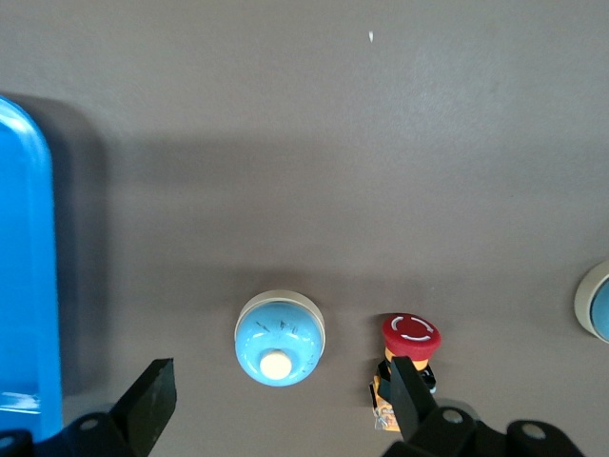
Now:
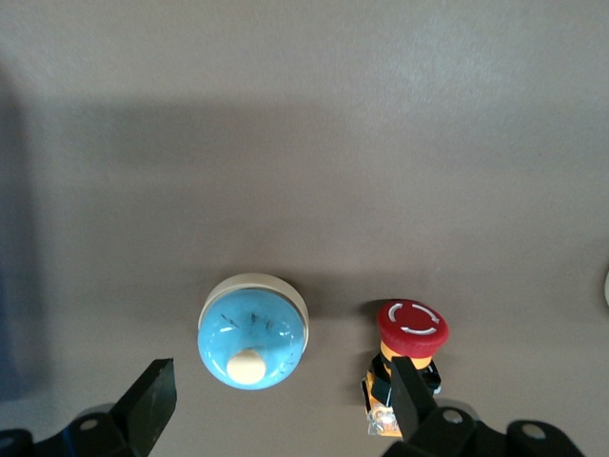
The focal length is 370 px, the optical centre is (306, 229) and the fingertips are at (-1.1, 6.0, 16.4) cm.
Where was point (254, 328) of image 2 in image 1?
[283, 333]
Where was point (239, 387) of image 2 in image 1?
[268, 383]
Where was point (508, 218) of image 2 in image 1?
[490, 246]
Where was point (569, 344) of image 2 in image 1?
[546, 354]
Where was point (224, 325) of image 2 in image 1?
[257, 330]
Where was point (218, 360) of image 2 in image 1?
[252, 360]
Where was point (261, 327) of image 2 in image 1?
[288, 332]
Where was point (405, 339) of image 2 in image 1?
[405, 344]
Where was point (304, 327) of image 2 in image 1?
[321, 335]
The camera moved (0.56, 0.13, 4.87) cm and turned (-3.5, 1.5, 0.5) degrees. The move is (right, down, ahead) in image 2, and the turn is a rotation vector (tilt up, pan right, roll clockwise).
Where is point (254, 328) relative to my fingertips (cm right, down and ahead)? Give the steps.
In image 1: (283, 333)
Lens distortion: small
With the camera's turn undone = (283, 333) rotated by (3.5, -1.5, -0.5) degrees = (274, 309)
Disparity in x = 274 − 254 = 20 px
Pixels from centre = 274 − 306 = -32 px
Depth = (focal length × move right − pixels from centre × move ahead) / disparity = (370 × 0.56 − (-32) × 4.87) / 20 = (207.2 − (-155.84)) / 20 = 363.04 / 20 = 18.2 cm
Right of the camera = (x − centre x) × depth / focal length = (254 − 306) × 18.2 / 370 = -2.6 cm
Down from the camera = (y − centre y) × depth / focal length = (328 − 229) × 18.2 / 370 = 4.9 cm
From the fingertips = (right, down, depth) − fingertips = (-2.6, 4.9, 18.2) − (-1.1, 6.0, 16.4) = (-1.5, -1.1, 1.8) cm
Between the fingers? no
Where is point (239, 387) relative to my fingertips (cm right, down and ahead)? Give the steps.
In image 1: (268, 383)
Lens distortion: small
With the camera's turn undone = (268, 383) rotated by (3.5, -1.5, -0.5) degrees = (260, 358)
Disparity in y = 358 − 387 = -29 px
Pixels from centre = 358 − 229 = 129 px
Depth = (focal length × move down − pixels from centre × move ahead) / disparity = (370 × 0.13 − 129 × 4.87) / (-29) = (48.1 − 628.23) / (-29) = -580.13 / (-29) = 20.0 cm
Right of the camera = (x − centre x) × depth / focal length = (239 − 306) × 20.0 / 370 = -3.6 cm
Down from the camera = (y − centre y) × depth / focal length = (387 − 229) × 20.0 / 370 = 8.5 cm
From the fingertips = (right, down, depth) − fingertips = (-3.6, 8.5, 20.0) − (-1.1, 6.0, 16.4) = (-2.5, 2.5, 3.6) cm
Between the fingers? no
